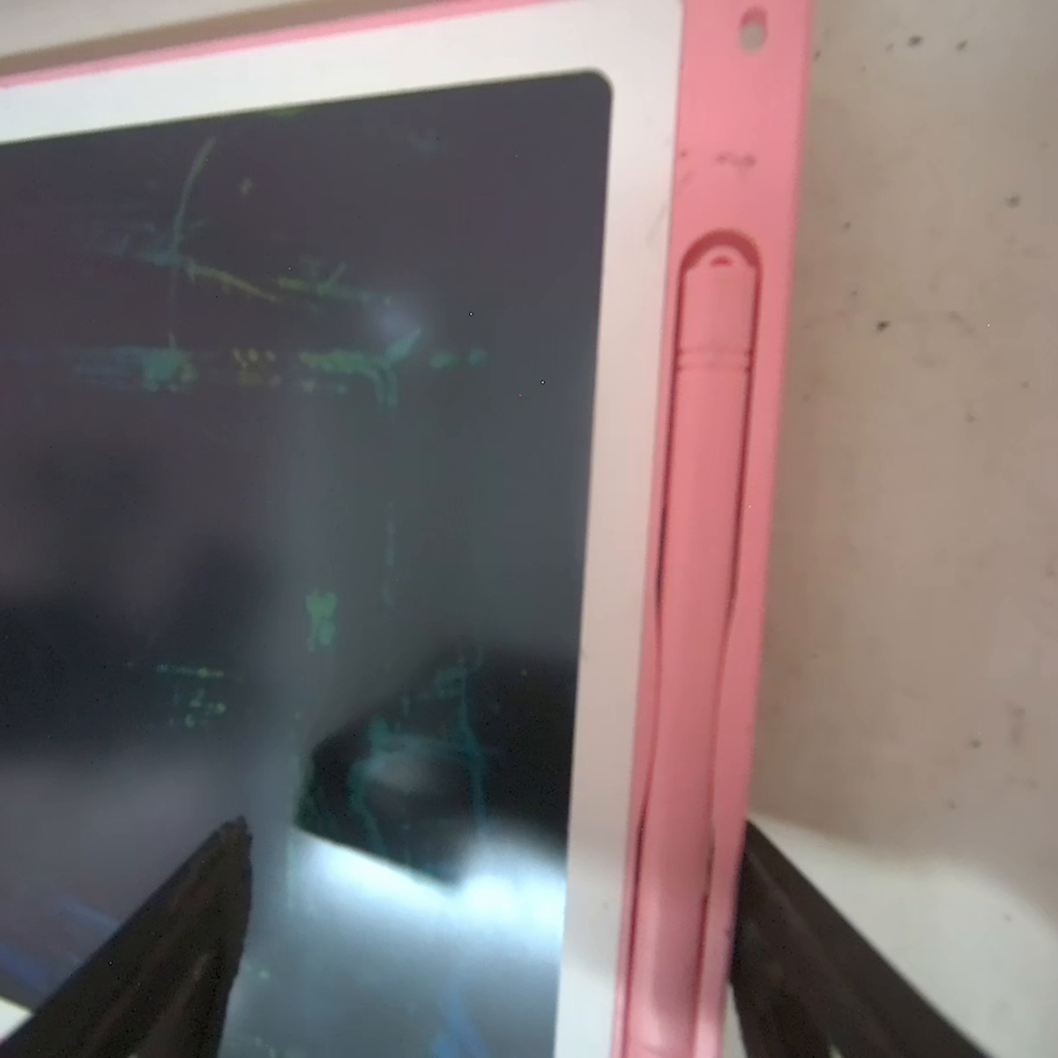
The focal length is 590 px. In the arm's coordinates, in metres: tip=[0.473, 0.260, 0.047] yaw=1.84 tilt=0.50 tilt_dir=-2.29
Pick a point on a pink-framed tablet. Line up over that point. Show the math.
Pink-framed tablet: pixel (202, 420)
Going straight down, the gripper lands at: (479, 858)
Gap right in the image ≈ -0.047 m
Gap up in the image ≈ 0.066 m
Image right, in the arm's axes = (cos(yaw), sin(yaw)) = (cos(1.84), sin(1.84)) = (-0.266, 0.964)
Image up, in the arm's axes = (-sin(yaw), cos(yaw)) = (-0.964, -0.266)
Move = gap right × image right + gap up × image up = -0.047 × (-0.266, 0.964) + 0.066 × (-0.964, -0.266) = (-0.051, -0.063) m
Target = tip + move = (0.473, 0.260) + (-0.051, -0.063) = (0.422, 0.197) m
Length of the move = √((-0.051)² + (-0.063)²) = 0.081 m
Lined up before the move (within 0.02 m)? 0.081 ≥ 0.02, so no
